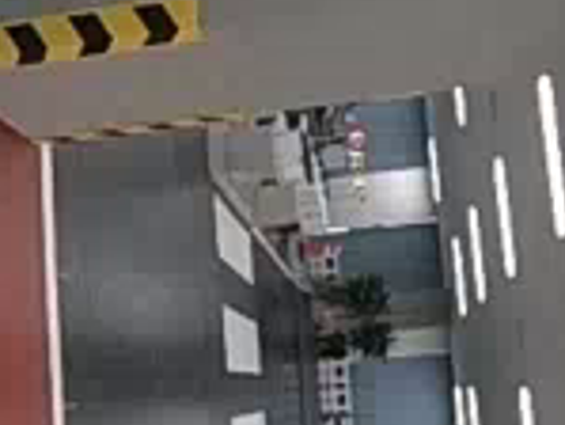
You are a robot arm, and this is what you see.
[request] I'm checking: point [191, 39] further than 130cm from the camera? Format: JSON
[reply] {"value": true}
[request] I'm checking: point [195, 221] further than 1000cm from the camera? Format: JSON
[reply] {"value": false}
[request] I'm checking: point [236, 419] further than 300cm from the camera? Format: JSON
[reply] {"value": true}
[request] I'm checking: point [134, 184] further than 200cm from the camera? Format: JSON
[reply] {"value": true}
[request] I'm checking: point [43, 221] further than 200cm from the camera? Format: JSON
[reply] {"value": true}
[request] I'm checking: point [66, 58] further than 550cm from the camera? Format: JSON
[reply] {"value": false}
